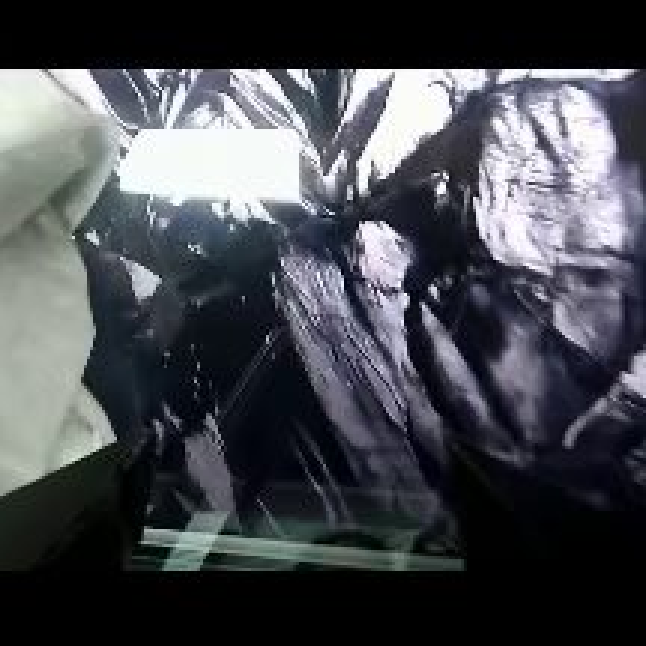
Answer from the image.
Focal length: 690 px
In camera coordinates, the spot at (x=213, y=542) has a depth of 416 mm.
The spot at (x=345, y=94) appears at a camera distance of 313 mm.
From the viewpoint of this photo, the spot at (x=405, y=198) is 322 mm away.
The z-distance from the camera to the spot at (x=49, y=381) is 374 mm.
Relative to the camera, the spot at (x=34, y=512) sits at a depth of 111 mm.
As the crow flies, the spot at (x=34, y=512) to the spot at (x=405, y=198) is 244 mm.
Measured in 3D, the distance from the spot at (x=213, y=542) to the spot at (x=49, y=381) is 141 mm.
